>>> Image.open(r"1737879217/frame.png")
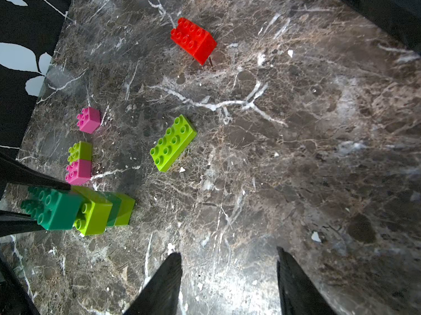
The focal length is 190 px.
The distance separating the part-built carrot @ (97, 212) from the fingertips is 16.9 cm.
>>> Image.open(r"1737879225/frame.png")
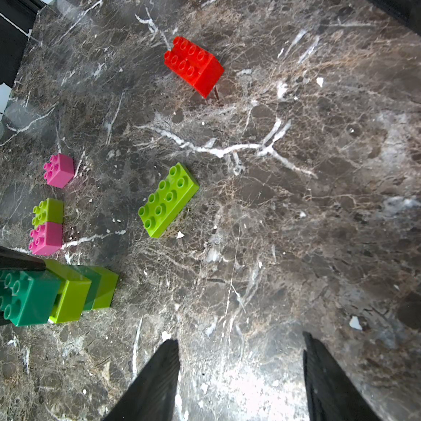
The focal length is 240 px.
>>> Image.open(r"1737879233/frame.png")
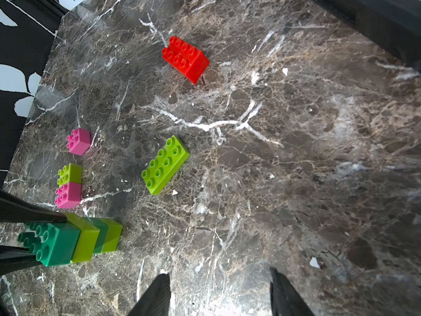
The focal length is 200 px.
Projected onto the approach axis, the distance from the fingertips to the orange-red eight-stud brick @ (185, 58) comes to 20.9 cm.
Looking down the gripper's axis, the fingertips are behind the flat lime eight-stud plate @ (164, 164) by 14.3 cm.
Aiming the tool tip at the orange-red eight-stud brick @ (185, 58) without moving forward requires 4.3 cm left and 9.3 cm up.
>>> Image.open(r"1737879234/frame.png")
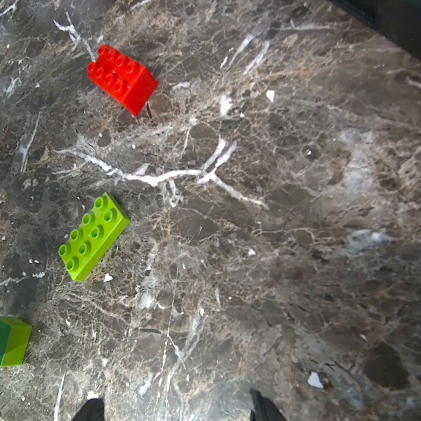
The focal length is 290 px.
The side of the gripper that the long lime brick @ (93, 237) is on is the left.
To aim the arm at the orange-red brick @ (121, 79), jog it 4.5 cm left and 9.6 cm up.
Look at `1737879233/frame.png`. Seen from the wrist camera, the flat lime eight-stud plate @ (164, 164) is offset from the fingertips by 6.4 cm left.
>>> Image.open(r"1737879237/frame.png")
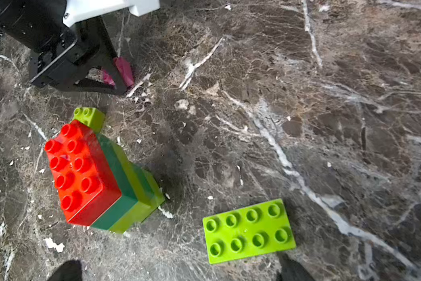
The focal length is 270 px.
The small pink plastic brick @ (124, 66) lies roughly 26.7 cm from the fingertips.
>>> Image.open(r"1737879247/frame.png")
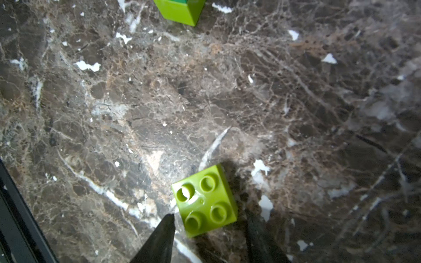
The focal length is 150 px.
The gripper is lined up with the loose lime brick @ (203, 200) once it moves 0.4 cm left and 1.5 cm up.
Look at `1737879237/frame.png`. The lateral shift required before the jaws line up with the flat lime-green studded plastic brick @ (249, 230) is 5.2 cm right.
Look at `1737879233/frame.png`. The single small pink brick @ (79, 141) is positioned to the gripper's left.
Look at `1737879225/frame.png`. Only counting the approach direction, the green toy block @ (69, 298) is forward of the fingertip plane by 8.2 cm.
